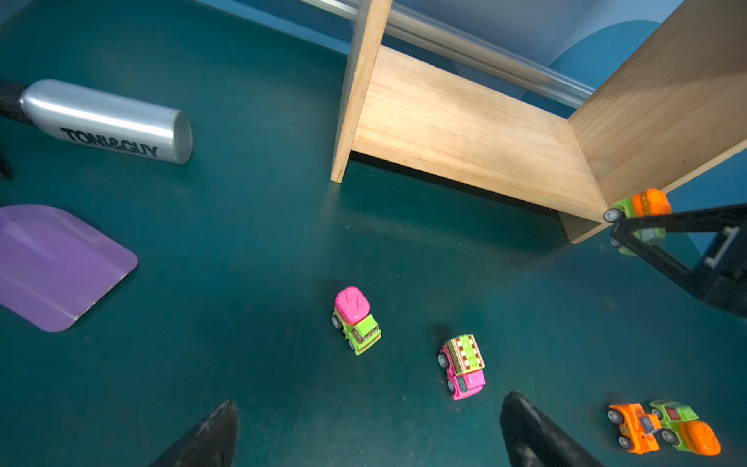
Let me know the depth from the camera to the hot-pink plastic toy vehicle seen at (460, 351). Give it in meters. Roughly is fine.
Maybe 0.24 m.

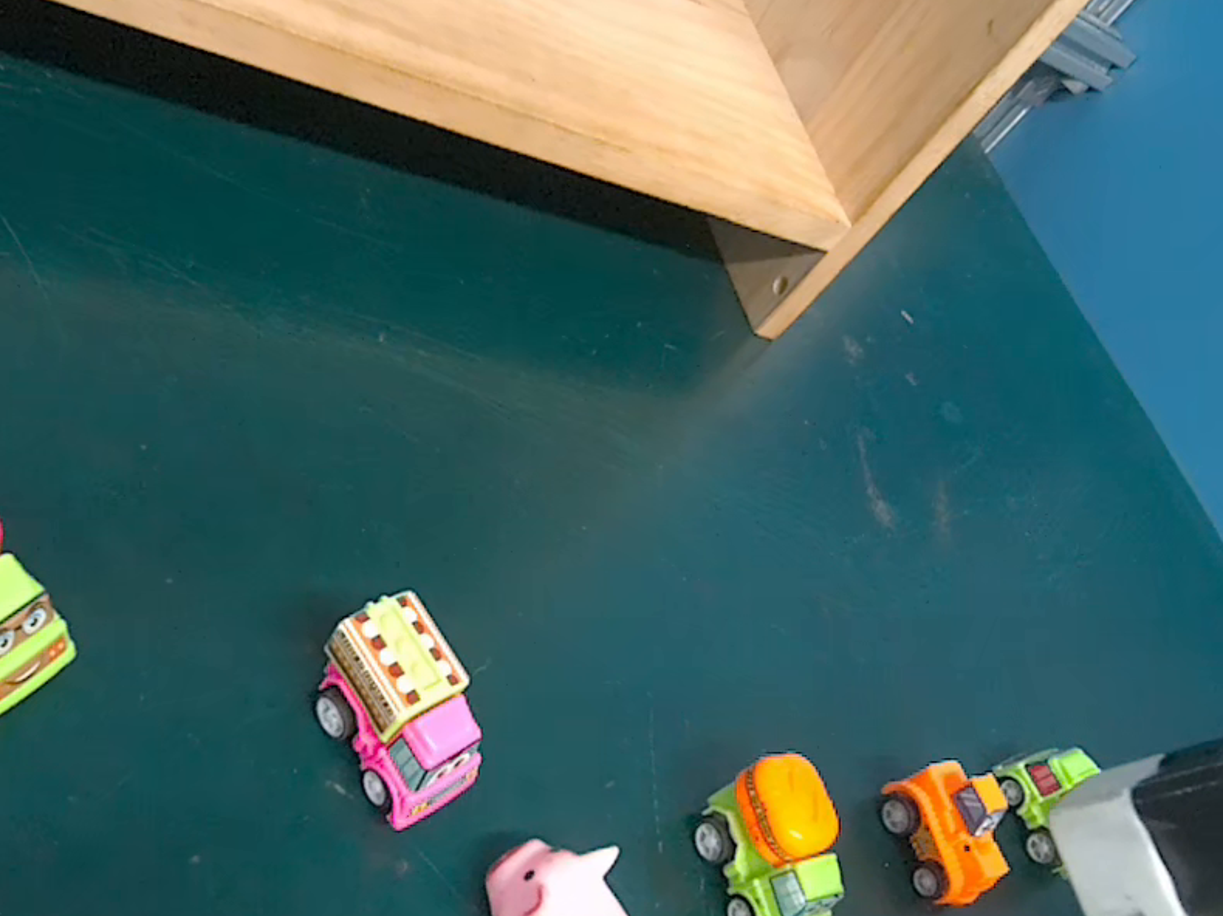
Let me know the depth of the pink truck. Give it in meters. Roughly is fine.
Maybe 0.26 m.

